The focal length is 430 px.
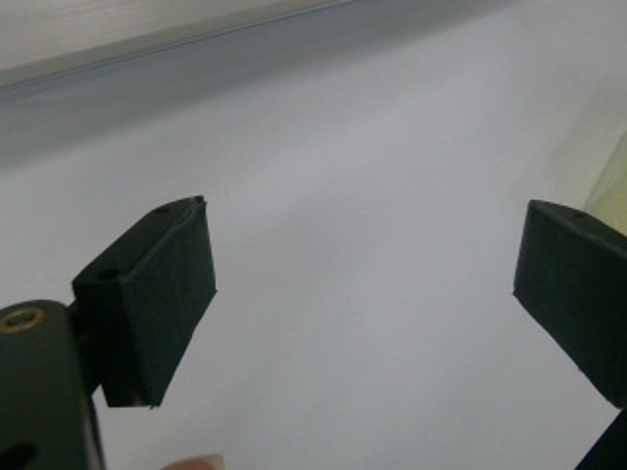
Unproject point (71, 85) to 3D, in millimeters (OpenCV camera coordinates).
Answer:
(-126, -78, 228)

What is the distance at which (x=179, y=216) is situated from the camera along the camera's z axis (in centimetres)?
9.2

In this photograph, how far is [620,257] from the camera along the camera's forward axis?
0.074 m

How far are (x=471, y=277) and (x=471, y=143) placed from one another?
0.094 m

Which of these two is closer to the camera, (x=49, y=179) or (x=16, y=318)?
(x=16, y=318)

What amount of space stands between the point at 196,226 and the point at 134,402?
0.037 metres

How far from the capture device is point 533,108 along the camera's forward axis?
0.297 m

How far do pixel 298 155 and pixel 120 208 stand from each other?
0.095m

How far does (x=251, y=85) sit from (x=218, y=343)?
151 mm

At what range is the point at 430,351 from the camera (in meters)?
0.203

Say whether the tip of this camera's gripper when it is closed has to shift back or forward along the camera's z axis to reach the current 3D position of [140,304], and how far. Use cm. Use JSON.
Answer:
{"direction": "back", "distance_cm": 3.2}

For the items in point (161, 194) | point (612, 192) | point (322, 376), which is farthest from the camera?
point (612, 192)

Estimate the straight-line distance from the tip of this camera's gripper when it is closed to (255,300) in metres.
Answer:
0.104

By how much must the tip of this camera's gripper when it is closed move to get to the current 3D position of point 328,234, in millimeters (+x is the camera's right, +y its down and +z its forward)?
(-3, 4, 113)

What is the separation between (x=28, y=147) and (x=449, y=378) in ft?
0.751

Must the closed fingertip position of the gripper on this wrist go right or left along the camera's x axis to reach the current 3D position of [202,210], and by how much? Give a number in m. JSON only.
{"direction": "left", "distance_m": 0.036}

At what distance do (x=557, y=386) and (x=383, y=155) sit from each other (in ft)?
0.509

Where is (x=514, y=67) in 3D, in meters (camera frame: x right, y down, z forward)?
(0.153, -0.127, 0.313)

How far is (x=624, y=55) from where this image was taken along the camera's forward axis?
1.152ft

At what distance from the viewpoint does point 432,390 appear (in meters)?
0.195

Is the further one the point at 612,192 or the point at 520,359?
the point at 612,192

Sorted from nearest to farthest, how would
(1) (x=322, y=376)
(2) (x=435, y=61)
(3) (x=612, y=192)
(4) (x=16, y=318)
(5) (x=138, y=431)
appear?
(4) (x=16, y=318), (5) (x=138, y=431), (1) (x=322, y=376), (3) (x=612, y=192), (2) (x=435, y=61)

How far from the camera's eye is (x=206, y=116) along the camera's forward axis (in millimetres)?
237

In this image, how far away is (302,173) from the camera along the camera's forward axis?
0.767 feet

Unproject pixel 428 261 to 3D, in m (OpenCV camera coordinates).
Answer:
(0.062, 0.014, 0.225)

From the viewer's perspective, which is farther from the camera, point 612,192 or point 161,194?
point 612,192

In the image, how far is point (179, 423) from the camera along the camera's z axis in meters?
0.170
